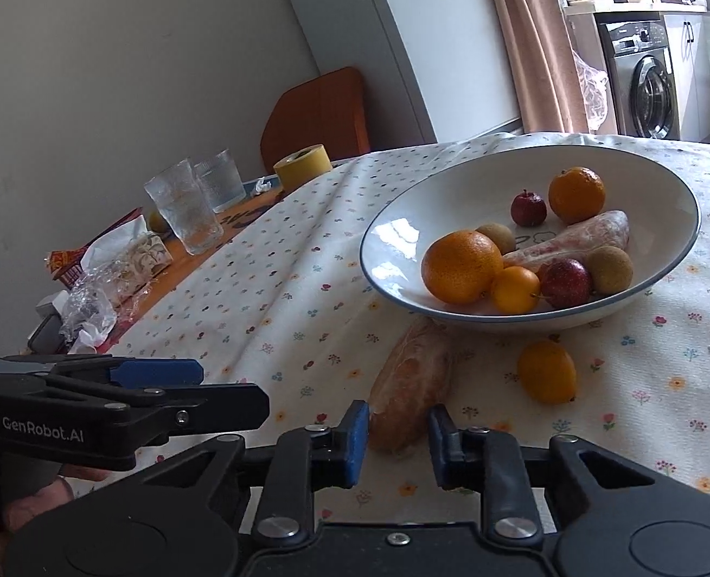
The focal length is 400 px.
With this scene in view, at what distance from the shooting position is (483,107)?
1.01 m

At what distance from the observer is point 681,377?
0.13 meters

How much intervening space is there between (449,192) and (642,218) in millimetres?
146

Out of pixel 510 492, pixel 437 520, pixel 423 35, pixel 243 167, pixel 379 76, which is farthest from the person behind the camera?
pixel 243 167

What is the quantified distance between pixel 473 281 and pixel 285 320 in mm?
135

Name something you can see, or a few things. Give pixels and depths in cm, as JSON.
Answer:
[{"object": "white bowl", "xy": [441, 199], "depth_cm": 29.8}, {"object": "small yellow fruit", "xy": [547, 370], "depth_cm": 14.9}, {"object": "yellow tape roll", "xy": [302, 164], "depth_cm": 55.3}, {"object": "peeled pink citrus segment", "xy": [576, 240], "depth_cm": 19.2}]

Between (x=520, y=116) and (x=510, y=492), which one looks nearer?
(x=510, y=492)

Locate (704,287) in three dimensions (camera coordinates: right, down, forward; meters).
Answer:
(0.185, -0.004, 0.156)

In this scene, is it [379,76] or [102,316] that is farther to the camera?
[379,76]

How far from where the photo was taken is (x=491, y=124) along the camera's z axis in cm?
104.1

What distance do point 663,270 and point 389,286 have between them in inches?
5.31

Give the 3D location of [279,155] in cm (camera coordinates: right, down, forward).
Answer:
(-25.9, -44.4, 128.9)

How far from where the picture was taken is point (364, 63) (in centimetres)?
102.8

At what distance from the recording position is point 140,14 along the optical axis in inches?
38.55

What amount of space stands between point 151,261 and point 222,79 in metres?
0.93

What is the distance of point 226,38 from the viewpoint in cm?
113.8

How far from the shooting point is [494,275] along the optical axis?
0.20 meters

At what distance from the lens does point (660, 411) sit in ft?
0.40
